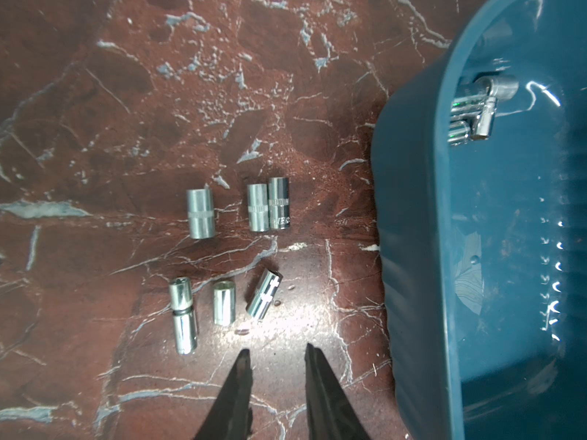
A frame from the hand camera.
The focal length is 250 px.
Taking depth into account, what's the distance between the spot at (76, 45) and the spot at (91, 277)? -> 10.5 cm
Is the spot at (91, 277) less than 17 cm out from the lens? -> yes
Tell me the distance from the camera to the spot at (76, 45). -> 10.9 cm
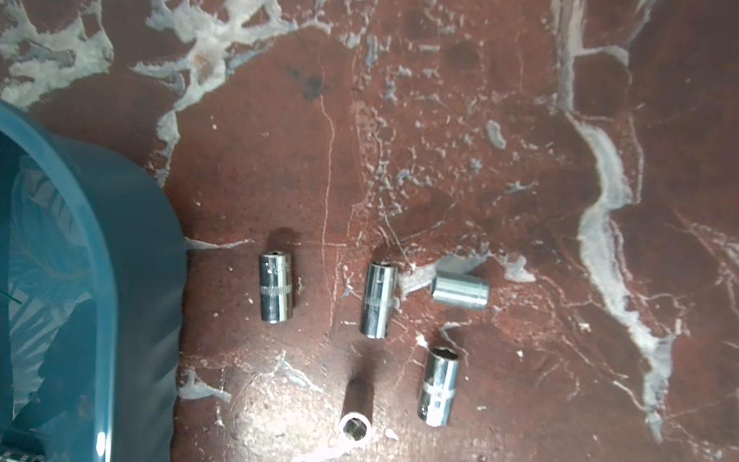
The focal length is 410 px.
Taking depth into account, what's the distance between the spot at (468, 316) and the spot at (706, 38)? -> 11.3 cm
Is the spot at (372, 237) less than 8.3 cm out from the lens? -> no
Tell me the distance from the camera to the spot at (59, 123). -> 16.0 cm
